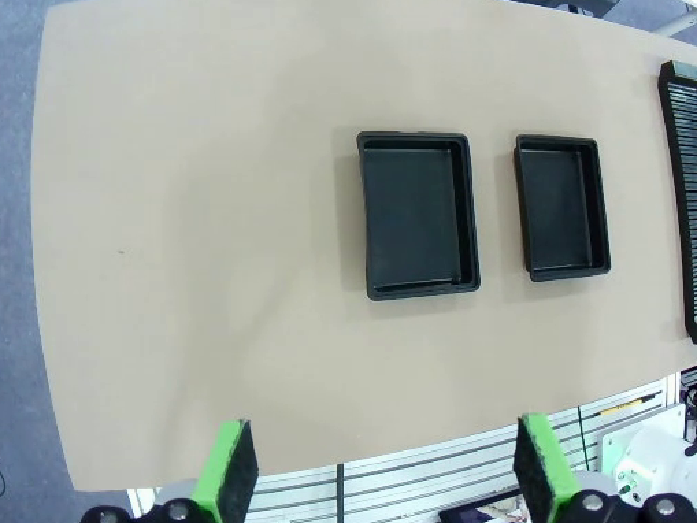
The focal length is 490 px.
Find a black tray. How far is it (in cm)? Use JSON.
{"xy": [422, 252], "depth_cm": 59.2}
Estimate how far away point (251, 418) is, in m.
0.534
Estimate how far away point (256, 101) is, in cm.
53.2
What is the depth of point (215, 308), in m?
0.522
